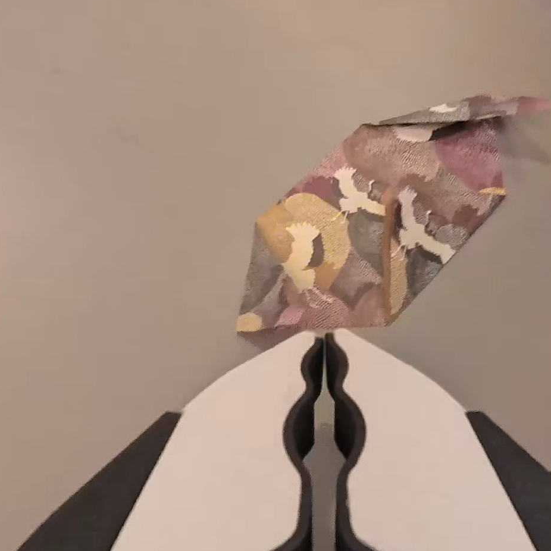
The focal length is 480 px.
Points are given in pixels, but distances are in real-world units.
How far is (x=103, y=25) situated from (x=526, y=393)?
261mm

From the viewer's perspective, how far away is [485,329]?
0.176 m

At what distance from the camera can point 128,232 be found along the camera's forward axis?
218mm

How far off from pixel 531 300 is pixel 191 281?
0.136m

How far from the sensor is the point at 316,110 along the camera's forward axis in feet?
0.775

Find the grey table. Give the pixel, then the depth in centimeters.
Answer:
(37,79), 26.4 centimeters

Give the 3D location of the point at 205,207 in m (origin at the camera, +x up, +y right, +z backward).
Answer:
(0.025, -0.027, -0.219)

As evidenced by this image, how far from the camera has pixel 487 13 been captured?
252 millimetres

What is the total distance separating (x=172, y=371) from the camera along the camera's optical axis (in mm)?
185

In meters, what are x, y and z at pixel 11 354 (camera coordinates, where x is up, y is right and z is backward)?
(-0.034, -0.101, -0.197)

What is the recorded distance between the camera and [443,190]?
8.18 inches

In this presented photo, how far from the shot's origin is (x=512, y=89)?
229mm

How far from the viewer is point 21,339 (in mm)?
200
